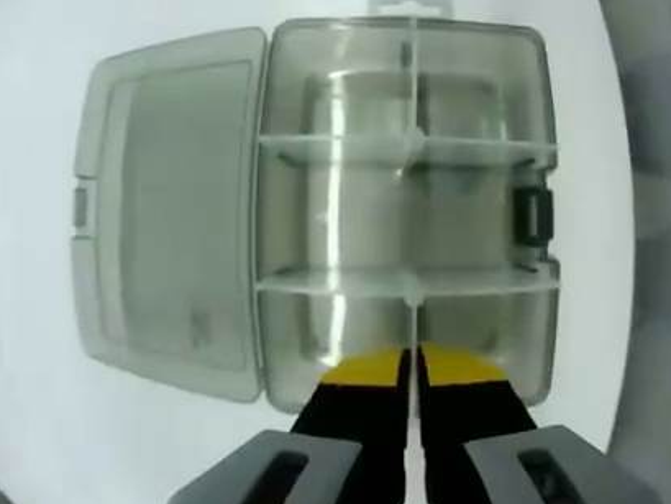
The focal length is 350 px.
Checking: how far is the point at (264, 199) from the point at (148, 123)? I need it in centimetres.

9.7 centimeters

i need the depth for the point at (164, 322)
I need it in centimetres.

16.1 centimeters

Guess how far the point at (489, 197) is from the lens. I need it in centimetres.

15.9 centimeters

